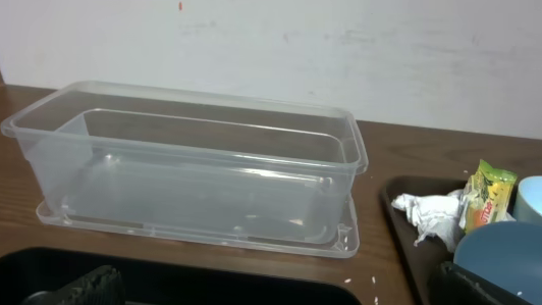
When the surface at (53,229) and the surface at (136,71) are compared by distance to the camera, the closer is the surface at (53,229).
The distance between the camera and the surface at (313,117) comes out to 0.375 m.
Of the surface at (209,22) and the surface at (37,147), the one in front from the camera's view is the surface at (37,147).
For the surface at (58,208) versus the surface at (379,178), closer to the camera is the surface at (58,208).
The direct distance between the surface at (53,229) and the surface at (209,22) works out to 0.390 m.
